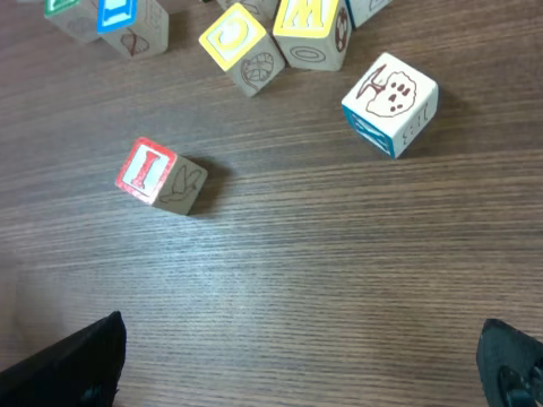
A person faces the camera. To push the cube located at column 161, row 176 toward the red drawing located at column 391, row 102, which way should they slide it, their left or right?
Left
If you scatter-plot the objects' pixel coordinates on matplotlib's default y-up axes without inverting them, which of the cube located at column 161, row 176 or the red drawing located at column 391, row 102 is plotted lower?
The red drawing
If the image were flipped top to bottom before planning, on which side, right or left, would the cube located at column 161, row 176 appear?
Left
